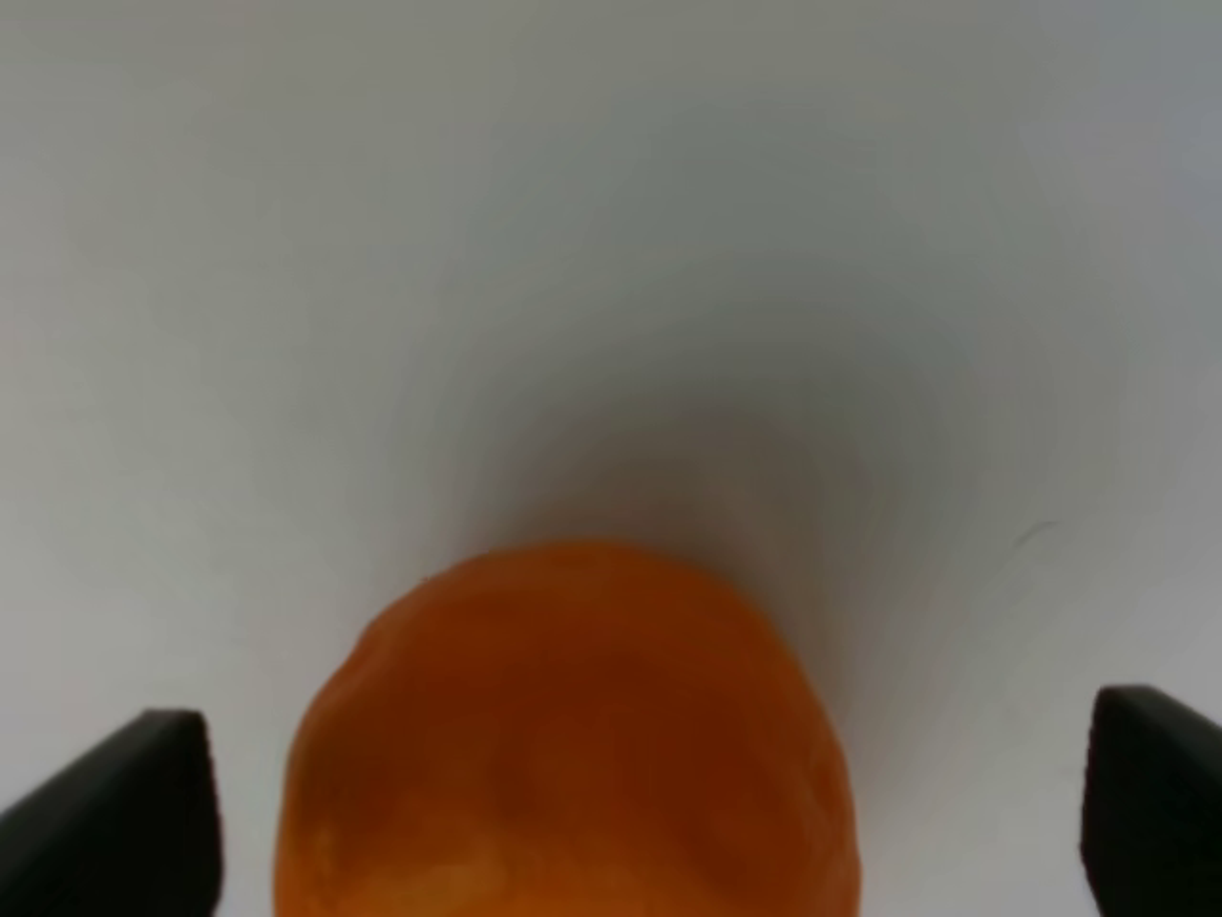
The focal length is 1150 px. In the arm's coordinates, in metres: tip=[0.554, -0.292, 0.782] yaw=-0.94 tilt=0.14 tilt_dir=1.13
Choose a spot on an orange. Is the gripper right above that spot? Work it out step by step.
Orange: at (562, 746)
Going straight down, the gripper lands at: (652, 762)
Error right in the image ≈ -0.009 m
Error up in the image ≈ 0.003 m
Image right, in the arm's axes = (cos(yaw), sin(yaw)) = (cos(-0.94), sin(-0.94)) = (0.590, -0.808)
Image up, in the arm's axes = (-sin(yaw), cos(yaw)) = (0.808, 0.590)
Move = error right × image right + error up × image up = -0.009 × (0.590, -0.808) + 0.003 × (0.808, 0.590) = (-0.003, 0.009) m
Goal = tip + move = (0.554, -0.292) + (-0.003, 0.009) = (0.551, -0.283) m
Distance to move = √((-0.003)² + 0.009²) = 0.009 m
Lined up (within 0.02 m)? 0.009 < 0.02, so yes
